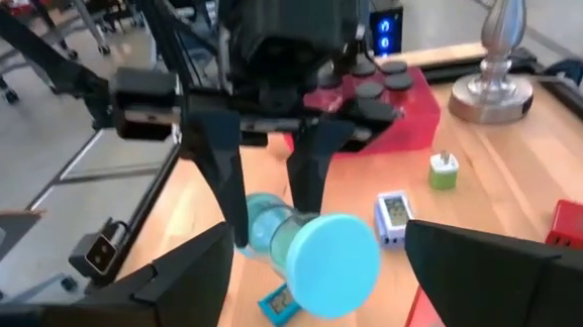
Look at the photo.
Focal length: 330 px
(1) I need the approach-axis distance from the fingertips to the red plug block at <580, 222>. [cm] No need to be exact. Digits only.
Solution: 22
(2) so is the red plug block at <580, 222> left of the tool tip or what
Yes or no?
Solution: No
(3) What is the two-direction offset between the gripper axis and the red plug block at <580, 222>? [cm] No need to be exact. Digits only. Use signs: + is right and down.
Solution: [30, 11]
